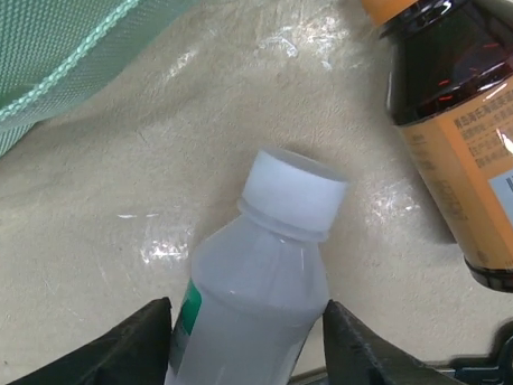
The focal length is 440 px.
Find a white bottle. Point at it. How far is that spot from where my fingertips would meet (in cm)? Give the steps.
Where the fingertips would meet: at (246, 308), depth ≈ 14.8 cm
White bottle: at (257, 294), depth ≈ 12.5 cm
Forward = object depth - fingertip depth = 12.5 - 14.8 = -2.3 cm
Right of the fingertips ≈ 0.4 cm
Down from the fingertips ≈ -0.8 cm
Distance = sqrt(forward^2 + right^2 + down^2) = sqrt((-2.3)^2 + 0.4^2 + (-0.8)^2) = 2.5 cm
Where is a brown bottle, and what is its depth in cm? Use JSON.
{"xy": [485, 109], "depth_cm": 10.3}
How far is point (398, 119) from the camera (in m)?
0.12
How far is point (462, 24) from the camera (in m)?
0.10
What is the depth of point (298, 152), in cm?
15.1
